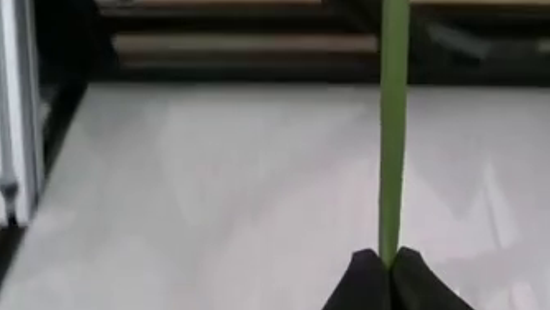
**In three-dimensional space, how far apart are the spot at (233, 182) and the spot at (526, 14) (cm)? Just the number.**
22.6

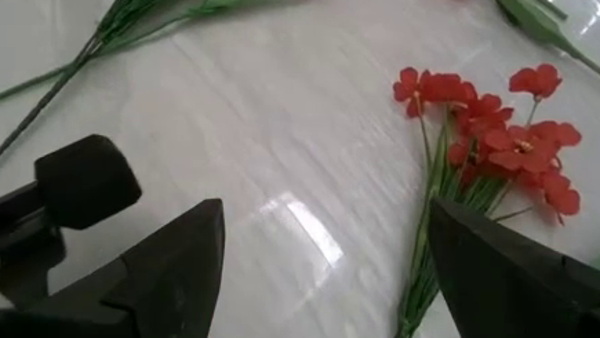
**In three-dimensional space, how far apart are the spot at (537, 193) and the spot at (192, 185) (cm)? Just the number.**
24.4

